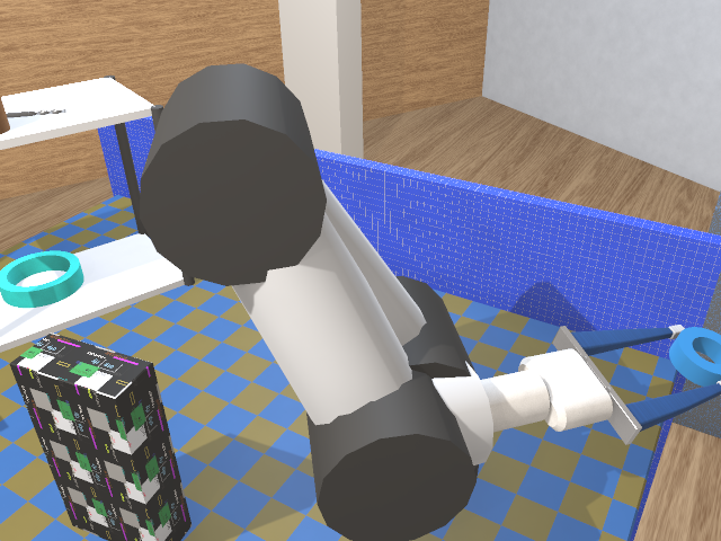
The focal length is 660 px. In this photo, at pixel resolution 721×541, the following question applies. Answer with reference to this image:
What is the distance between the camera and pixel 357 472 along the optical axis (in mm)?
426

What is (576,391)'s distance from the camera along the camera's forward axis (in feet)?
1.728

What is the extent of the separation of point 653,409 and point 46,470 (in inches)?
21.24

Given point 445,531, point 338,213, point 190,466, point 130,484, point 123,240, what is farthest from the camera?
point 123,240

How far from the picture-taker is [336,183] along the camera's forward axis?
0.855 meters

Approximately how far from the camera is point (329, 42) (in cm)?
254.8

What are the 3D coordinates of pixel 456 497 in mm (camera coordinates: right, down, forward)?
(66, 156, 454)

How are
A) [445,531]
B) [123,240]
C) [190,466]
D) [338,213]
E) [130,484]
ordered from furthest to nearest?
[123,240] → [190,466] → [445,531] → [130,484] → [338,213]

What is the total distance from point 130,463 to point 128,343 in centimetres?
32.6

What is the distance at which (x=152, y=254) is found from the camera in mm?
925

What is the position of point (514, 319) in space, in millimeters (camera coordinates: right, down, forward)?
(186, 59, 795)

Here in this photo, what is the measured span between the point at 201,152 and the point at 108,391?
0.589ft

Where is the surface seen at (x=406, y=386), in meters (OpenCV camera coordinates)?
(0.031, 0.080, 0.454)

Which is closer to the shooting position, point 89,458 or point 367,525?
point 367,525

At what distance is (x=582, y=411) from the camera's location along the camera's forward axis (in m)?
0.517

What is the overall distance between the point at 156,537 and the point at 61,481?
0.090m

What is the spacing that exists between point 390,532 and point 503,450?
195mm

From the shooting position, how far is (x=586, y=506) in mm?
566

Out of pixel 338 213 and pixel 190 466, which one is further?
pixel 190 466

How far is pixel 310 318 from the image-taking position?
0.423m

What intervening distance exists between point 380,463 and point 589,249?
0.402 m

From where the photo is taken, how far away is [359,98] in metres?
2.785
